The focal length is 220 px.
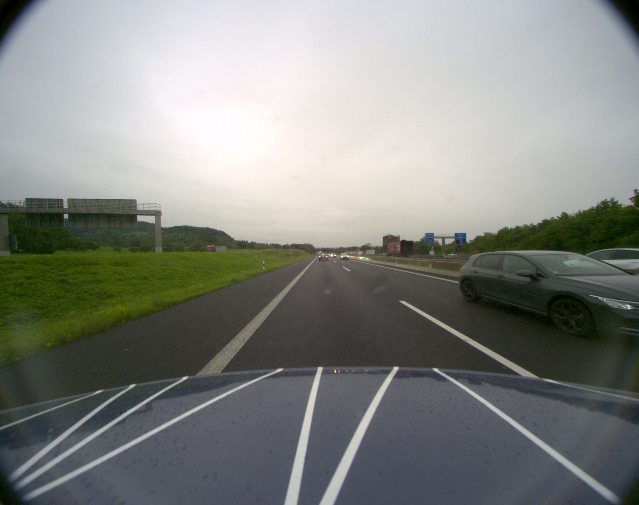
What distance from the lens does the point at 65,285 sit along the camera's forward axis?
9.10 metres

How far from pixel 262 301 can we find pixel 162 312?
3045mm

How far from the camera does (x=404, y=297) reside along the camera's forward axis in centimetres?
808

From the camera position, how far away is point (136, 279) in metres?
12.1

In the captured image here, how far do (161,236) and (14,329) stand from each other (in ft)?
101

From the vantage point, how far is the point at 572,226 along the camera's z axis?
50473 mm

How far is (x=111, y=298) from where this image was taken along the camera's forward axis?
30.1 ft

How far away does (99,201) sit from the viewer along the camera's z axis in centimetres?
3202

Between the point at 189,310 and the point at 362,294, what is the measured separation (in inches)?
234

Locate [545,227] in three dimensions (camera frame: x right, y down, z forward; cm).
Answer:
(5540, -664, 5523)

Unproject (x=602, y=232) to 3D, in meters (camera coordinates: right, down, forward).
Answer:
(52.87, -4.29, 42.18)

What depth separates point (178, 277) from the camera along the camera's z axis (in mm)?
14420

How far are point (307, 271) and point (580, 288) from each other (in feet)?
57.8

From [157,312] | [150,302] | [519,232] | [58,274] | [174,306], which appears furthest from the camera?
[519,232]

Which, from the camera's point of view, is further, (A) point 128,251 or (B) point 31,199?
(B) point 31,199

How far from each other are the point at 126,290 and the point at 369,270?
52.3ft

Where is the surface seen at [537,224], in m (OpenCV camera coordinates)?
(60.18, -8.39, 62.28)

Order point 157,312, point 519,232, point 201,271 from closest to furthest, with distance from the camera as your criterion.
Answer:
point 157,312
point 201,271
point 519,232

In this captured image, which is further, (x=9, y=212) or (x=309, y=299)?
(x=9, y=212)

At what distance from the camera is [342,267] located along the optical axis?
2449cm

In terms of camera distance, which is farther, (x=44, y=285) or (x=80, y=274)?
(x=80, y=274)

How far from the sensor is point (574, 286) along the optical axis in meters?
4.40

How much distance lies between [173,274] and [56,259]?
528 centimetres
